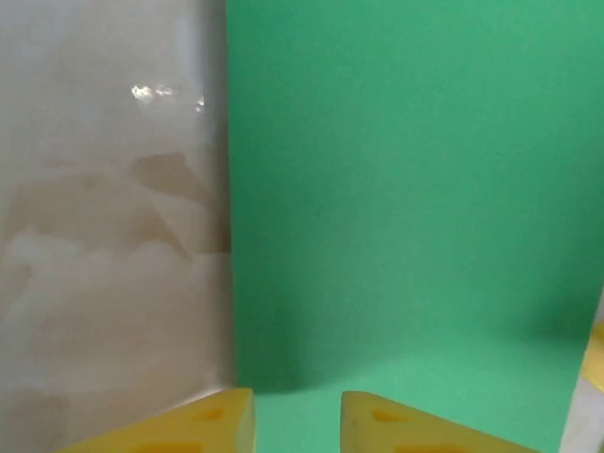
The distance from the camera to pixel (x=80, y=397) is 8.7 cm.
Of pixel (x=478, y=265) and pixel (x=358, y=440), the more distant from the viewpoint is pixel (x=478, y=265).
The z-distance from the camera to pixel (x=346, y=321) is 11.0 cm.
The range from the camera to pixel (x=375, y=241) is 10.7 cm.
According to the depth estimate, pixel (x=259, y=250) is 9.5 cm from the camera.
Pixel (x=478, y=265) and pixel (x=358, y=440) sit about 6.8 cm from each other.
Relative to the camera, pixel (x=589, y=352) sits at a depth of 13.3 cm.
